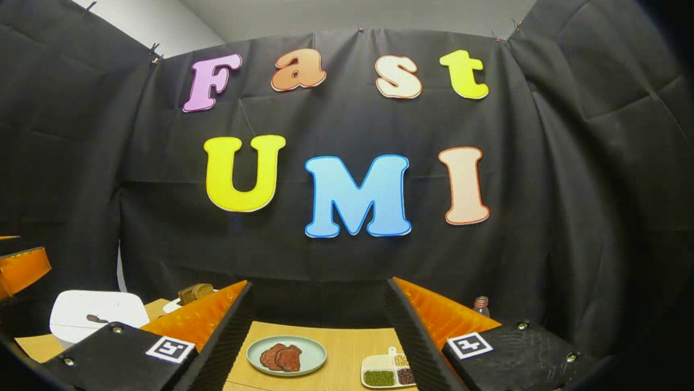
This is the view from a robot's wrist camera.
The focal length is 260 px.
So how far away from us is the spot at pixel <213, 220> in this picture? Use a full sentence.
The distance from the camera to the spot at pixel <213, 220> is 85.2cm.
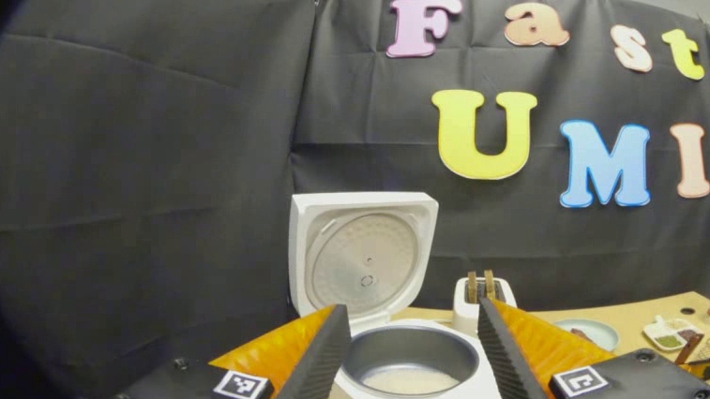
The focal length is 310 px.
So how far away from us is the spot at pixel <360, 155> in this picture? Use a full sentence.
The distance from the camera to the spot at pixel <360, 155> is 105.9cm.
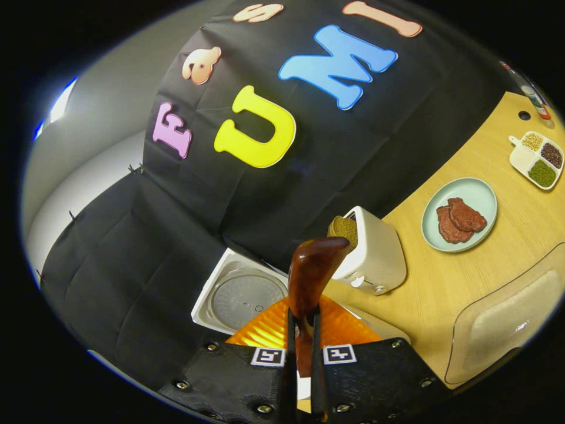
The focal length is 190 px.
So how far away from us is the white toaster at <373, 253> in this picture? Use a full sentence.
The distance from the camera to the white toaster at <373, 253> is 34.3cm.
